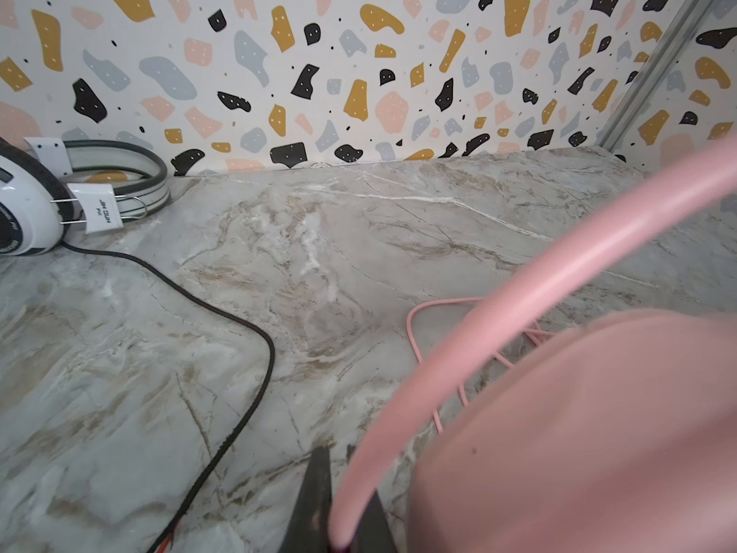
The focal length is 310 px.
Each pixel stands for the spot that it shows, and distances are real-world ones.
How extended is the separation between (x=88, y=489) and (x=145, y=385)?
0.224ft

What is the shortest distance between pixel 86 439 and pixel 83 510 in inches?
1.71

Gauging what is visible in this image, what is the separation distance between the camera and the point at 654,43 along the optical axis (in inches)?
23.82

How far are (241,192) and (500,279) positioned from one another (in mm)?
345

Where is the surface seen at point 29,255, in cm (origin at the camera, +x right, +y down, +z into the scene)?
(-34.4, -2.1, 28.6)

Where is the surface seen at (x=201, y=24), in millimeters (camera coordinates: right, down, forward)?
(-196, -273, 356)

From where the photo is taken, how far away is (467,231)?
424 millimetres

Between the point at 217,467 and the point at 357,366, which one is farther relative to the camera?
the point at 357,366

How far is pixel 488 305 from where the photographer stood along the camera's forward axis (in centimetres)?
4.7

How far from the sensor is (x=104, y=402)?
0.708 feet

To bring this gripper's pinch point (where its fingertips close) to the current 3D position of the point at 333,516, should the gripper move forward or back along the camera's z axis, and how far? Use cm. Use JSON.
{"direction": "back", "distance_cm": 3.1}

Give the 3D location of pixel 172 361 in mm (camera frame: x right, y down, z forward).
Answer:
(-165, 67, 245)

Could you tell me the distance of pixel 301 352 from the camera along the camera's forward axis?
10.63 inches

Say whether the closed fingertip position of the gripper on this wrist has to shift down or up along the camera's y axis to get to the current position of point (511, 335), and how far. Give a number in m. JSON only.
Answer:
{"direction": "up", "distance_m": 0.047}

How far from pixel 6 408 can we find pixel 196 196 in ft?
0.890

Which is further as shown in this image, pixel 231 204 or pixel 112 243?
pixel 231 204

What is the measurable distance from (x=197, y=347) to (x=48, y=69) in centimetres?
35.2

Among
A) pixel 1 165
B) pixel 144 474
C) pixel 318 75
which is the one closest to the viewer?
pixel 144 474

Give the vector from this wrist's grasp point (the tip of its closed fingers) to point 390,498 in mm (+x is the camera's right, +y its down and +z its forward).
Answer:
(23, 87, 116)

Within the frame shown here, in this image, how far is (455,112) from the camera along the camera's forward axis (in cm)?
55.5

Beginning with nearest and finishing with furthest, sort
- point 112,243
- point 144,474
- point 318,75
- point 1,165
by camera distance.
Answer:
point 144,474 < point 1,165 < point 112,243 < point 318,75

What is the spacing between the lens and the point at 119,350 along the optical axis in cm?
24.4

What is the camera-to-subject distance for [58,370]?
0.225m

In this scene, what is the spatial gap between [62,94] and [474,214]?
1.747 feet

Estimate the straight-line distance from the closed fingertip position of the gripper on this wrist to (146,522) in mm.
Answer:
178

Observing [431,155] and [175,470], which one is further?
[431,155]

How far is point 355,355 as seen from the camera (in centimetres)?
27.7
